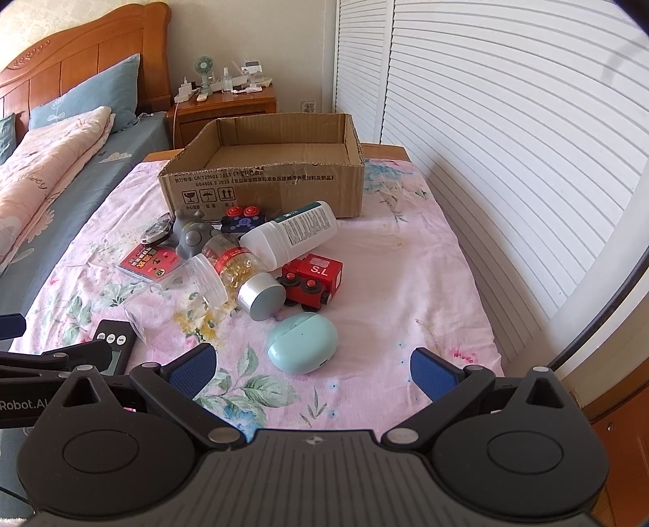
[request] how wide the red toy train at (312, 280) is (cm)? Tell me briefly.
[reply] It measures about 5 cm.
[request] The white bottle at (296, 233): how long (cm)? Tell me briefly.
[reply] I'd guess 9 cm.
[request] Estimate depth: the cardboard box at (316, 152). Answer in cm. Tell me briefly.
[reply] It's 51 cm away.
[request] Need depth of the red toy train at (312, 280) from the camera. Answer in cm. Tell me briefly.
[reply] That's 27 cm.
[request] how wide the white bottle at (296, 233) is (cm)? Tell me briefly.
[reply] Close to 4 cm.
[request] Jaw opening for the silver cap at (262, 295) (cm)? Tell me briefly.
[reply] I'd estimate 4 cm.
